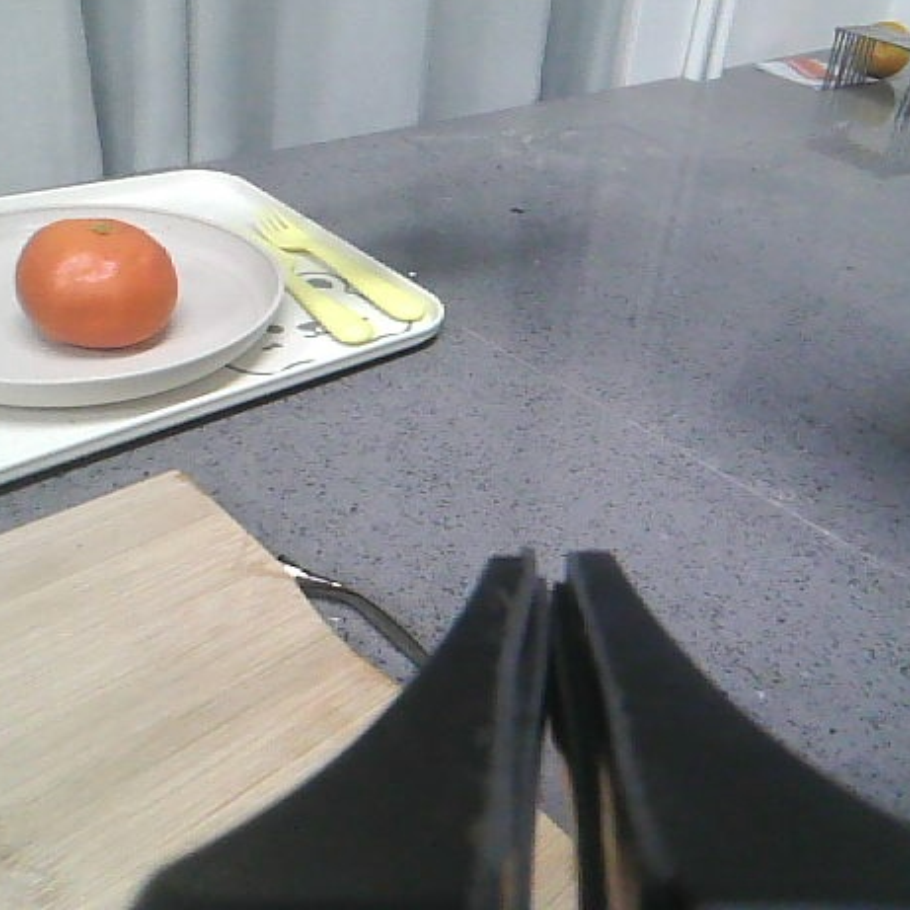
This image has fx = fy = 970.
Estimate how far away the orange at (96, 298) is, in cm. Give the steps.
Real size ≈ 6.1 cm
Endpoints: (96, 220), (96, 346)
Size in the image = 346 - 220 = 126 px
Distance from the camera = focal length × real size / size in the image = 970 × 6.1 / 126 = 47.0 cm
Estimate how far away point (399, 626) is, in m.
0.360
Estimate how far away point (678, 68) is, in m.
1.179
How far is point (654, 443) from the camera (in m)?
0.495
